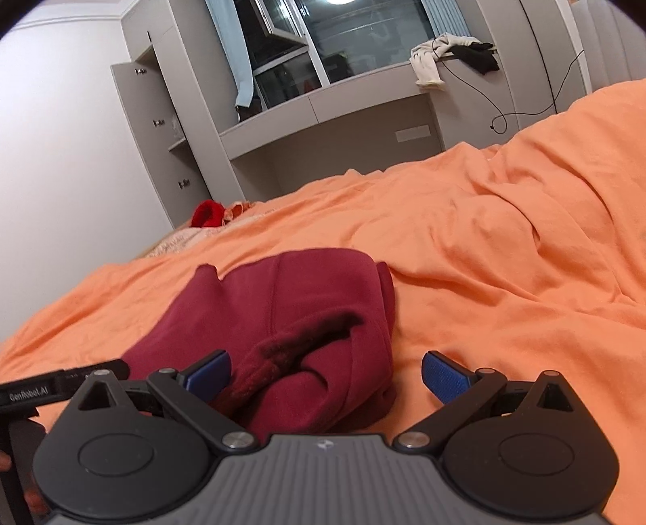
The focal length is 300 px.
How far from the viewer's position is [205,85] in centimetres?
168.1

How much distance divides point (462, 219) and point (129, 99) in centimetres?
252.5

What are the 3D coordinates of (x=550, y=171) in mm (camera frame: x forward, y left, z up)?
(276, -275, 138)

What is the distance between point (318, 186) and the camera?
1.212 meters

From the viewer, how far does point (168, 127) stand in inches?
77.59

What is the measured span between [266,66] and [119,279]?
223.2 centimetres

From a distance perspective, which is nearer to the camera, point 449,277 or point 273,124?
point 449,277

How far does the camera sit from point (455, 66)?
119.9 cm

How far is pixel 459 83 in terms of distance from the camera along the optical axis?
124.7 centimetres

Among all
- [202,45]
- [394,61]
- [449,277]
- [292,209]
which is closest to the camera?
[449,277]

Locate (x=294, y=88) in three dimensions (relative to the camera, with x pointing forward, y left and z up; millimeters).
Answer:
(2166, 278, 1665)

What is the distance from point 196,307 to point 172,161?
90.04 inches

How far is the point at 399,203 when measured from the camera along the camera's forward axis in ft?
1.483

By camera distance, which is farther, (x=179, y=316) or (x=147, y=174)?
(x=147, y=174)

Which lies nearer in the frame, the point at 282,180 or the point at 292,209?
the point at 292,209

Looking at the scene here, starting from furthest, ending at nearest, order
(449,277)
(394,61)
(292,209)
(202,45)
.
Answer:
(394,61) → (202,45) → (292,209) → (449,277)

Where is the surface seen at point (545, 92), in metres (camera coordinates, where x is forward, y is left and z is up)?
(1.085, -1.225, 1.071)

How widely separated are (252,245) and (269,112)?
5.038 ft

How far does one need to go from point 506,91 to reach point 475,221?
62.23 inches

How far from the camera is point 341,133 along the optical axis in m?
2.067

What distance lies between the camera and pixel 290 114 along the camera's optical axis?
163.0cm

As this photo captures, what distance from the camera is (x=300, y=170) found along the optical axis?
7.570ft

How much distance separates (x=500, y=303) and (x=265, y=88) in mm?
2691
